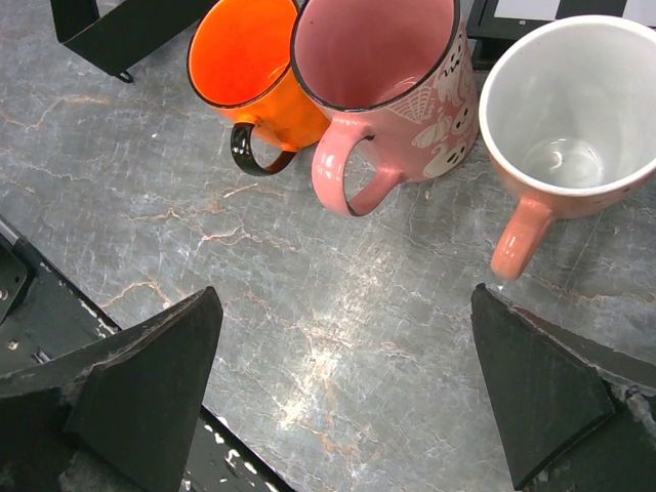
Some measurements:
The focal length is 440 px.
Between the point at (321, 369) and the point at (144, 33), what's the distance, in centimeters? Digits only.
32.5
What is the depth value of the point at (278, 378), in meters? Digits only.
0.328
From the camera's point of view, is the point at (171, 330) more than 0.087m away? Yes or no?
Yes
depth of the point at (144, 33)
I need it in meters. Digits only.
0.394
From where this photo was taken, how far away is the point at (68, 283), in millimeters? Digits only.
435
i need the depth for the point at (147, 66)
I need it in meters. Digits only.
0.446
